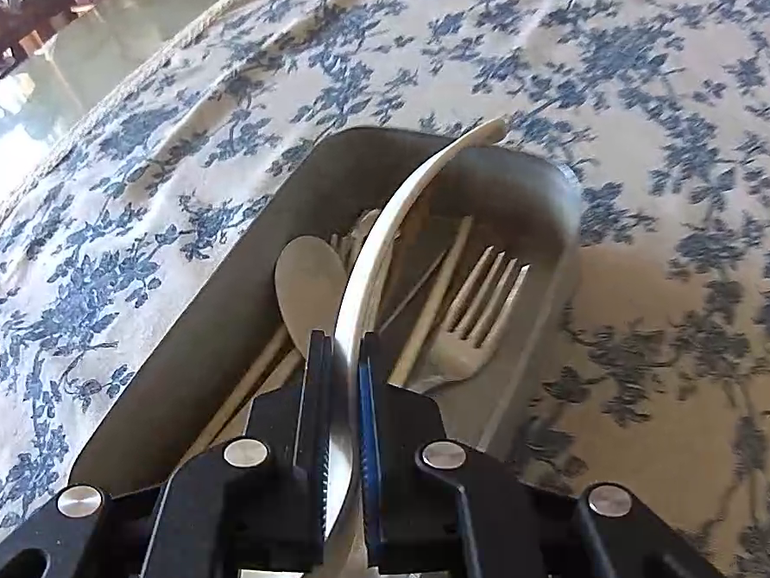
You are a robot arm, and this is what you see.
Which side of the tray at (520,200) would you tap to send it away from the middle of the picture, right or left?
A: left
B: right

A

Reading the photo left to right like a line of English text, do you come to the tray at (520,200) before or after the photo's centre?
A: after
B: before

A

